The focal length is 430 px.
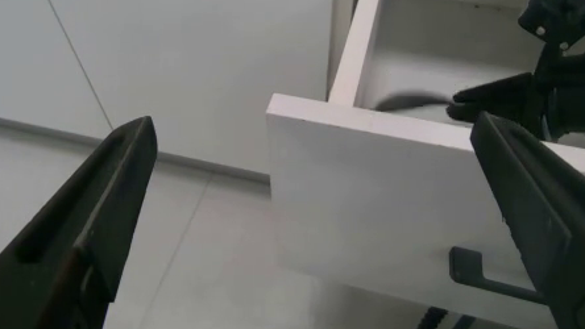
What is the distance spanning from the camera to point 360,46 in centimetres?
36.2

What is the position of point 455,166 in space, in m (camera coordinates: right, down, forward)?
(0.093, 0.001, 0.254)

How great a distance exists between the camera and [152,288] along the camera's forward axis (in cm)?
70.1

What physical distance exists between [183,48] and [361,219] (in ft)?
1.20

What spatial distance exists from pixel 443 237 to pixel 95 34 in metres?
0.52

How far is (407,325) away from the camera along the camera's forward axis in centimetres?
66.9

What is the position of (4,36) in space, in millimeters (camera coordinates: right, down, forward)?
(-430, -191, 623)

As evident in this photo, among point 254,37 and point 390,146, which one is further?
point 254,37

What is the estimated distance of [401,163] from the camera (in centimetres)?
26.2

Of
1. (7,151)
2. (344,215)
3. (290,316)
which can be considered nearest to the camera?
(344,215)

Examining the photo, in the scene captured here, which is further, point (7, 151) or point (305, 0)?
point (7, 151)

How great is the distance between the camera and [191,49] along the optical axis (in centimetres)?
56.1

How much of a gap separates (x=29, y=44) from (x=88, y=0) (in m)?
0.16

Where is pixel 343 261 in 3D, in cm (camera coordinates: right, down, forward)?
(4.2, 8.3, 37.5)

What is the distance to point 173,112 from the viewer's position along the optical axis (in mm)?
664

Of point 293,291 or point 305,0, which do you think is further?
point 293,291

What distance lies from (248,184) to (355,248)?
1.579 feet

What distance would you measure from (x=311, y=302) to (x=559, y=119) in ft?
1.52

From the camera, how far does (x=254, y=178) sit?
2.640 ft

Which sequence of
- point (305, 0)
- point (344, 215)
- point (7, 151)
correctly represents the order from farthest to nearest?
point (7, 151) > point (305, 0) > point (344, 215)

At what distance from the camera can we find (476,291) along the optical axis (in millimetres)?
365

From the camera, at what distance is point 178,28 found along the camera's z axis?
21.22 inches

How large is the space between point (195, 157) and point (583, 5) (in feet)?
1.90
